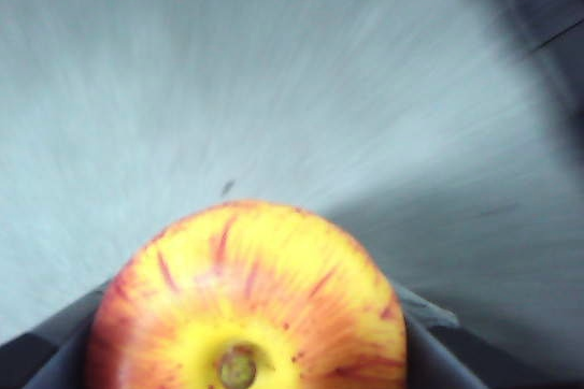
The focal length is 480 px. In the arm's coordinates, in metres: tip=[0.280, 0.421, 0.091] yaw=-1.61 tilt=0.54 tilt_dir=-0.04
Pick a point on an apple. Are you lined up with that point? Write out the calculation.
Apple: at (244, 330)
Spot straight below the gripper: (247, 288)
Gap right in the image ≈ -0.001 m
Gap up in the image ≈ -0.006 m
Image right, in the arm's axes = (cos(yaw), sin(yaw)) = (cos(-1.61), sin(-1.61)) = (-0.039, -0.999)
Image up, in the arm's axes = (-sin(yaw), cos(yaw)) = (0.999, -0.039)
Move = gap right * image right + gap up * image up = -0.001 * (-0.039, -0.999) + (-0.006) * (0.999, -0.039) = (-0.006, 0.001) m
New position = tip + move = (0.280, 0.421) + (-0.006, 0.001) = (0.274, 0.422) m
Length of the move = sqrt((-0.006)^2 + 0.001^2) = 0.006 m
Lined up (within 0.02 m)? 0.006 < 0.02, so yes
